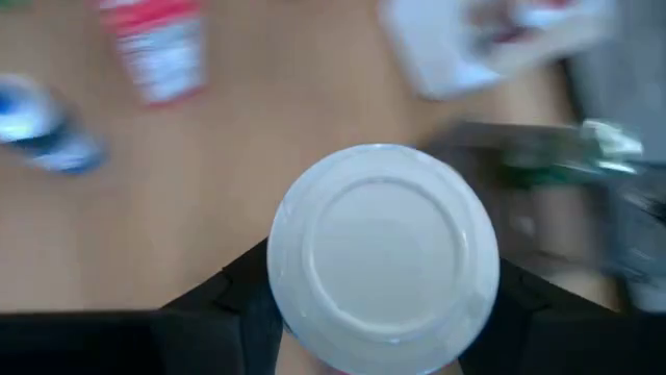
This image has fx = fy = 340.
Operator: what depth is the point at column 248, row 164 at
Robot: 28.1 centimetres.
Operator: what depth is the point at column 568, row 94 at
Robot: 41.6 centimetres.
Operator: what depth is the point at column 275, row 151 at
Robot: 29.1 centimetres.
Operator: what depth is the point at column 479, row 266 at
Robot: 6.1 centimetres.
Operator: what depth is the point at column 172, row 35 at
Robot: 18.1 centimetres.
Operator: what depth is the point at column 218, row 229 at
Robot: 26.6 centimetres.
